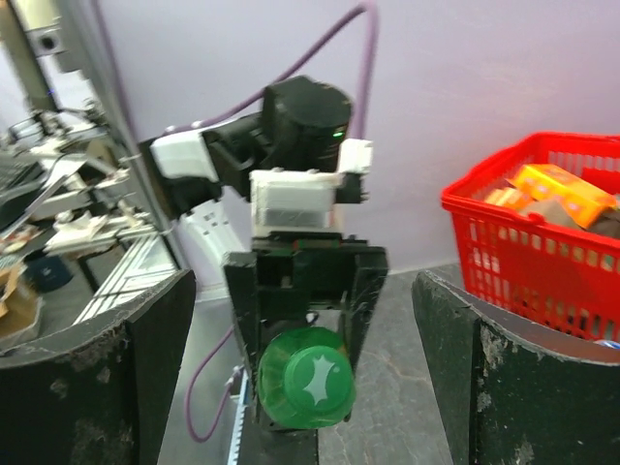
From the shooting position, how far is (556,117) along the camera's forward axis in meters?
0.73

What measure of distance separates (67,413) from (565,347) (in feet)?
0.32

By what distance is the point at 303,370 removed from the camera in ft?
0.57

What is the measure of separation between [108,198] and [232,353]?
40.8cm

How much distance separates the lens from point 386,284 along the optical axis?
2.643 feet

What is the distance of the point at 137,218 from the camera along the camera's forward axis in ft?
4.38

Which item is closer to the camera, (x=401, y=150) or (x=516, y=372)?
(x=516, y=372)

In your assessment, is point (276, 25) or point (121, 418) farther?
point (276, 25)

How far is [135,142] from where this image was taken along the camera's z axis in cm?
74.8

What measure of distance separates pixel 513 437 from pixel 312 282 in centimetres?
19.5

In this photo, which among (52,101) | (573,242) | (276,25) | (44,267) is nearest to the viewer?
(573,242)

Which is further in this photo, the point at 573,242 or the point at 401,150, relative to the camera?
the point at 401,150

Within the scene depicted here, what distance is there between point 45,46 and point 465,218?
747mm

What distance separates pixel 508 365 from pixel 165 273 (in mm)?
1050

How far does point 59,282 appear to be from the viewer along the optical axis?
2.72 meters

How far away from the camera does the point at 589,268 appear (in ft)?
1.51

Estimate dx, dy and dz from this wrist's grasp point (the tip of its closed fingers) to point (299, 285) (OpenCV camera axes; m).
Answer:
(-0.004, 0.019, 0.122)

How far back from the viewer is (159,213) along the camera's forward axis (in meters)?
0.80

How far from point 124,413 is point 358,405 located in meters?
0.54

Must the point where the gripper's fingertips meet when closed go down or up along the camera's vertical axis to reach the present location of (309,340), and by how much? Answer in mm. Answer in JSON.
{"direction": "down", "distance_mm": 47}

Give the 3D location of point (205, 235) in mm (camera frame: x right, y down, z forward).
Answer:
(-148, 3, 549)

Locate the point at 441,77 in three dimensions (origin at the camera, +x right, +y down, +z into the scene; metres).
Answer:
(0.247, -0.292, 0.701)

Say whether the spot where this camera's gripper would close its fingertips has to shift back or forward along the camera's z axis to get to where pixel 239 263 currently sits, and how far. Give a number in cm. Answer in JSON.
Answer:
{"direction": "forward", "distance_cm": 8.4}

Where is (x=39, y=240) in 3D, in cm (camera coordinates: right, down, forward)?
(-229.7, 5.8, 320.5)

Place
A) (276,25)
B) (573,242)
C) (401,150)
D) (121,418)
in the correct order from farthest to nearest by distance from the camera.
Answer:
(401,150)
(276,25)
(573,242)
(121,418)

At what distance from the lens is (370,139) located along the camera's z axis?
761mm

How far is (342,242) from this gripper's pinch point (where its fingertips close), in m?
0.11
